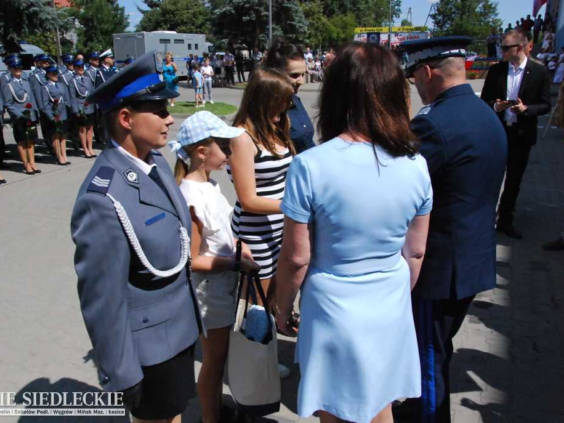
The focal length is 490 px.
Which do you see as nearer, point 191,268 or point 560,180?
point 191,268

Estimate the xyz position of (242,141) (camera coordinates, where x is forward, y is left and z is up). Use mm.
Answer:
(2620, 211, 372)

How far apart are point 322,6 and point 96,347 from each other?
52.8m

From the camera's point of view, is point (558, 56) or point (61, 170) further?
point (558, 56)

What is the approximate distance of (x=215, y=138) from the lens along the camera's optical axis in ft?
7.87

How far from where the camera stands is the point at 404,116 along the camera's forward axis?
73.4 inches

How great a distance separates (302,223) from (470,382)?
214 centimetres

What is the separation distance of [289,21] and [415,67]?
31.7m

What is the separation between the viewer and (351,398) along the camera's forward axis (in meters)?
1.90

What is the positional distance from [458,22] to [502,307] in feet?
154

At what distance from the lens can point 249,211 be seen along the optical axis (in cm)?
274

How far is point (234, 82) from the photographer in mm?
27897

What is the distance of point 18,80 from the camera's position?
348 inches

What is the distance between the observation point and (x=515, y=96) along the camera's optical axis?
17.0 feet

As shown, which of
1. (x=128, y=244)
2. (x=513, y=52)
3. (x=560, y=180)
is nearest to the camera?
(x=128, y=244)

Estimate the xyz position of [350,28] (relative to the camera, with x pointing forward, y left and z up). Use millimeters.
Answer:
(46799, -6414, 17268)

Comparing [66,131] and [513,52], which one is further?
[66,131]

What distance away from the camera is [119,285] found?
1.72m

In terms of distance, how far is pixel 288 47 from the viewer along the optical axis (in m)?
3.57

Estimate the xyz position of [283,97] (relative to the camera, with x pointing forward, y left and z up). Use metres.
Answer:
(2.82, -0.01, 0.65)

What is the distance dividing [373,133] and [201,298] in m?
1.26

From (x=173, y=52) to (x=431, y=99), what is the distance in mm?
34170

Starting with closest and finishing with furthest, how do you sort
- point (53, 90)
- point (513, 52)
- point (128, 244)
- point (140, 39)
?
point (128, 244), point (513, 52), point (53, 90), point (140, 39)
